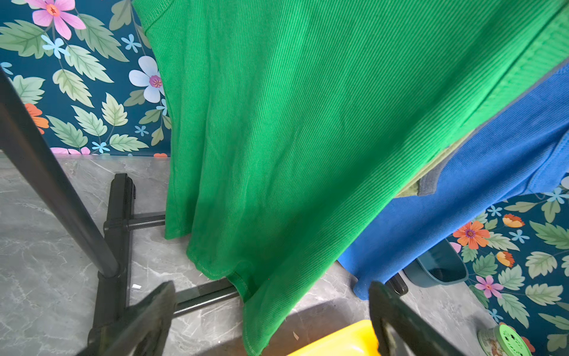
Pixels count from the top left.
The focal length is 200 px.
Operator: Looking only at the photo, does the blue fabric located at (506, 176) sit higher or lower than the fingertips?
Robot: Higher
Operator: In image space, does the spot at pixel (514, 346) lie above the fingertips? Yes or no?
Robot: No
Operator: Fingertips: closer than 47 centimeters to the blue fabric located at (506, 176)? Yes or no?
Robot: Yes
